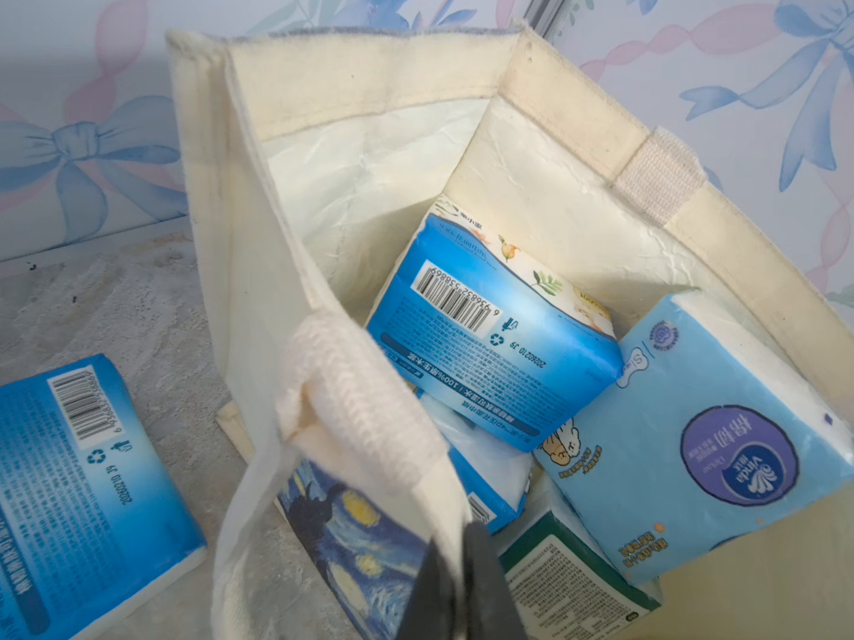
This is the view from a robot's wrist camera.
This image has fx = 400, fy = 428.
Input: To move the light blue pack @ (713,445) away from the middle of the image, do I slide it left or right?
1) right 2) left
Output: 1
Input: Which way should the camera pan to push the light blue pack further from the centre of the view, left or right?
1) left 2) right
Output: 1
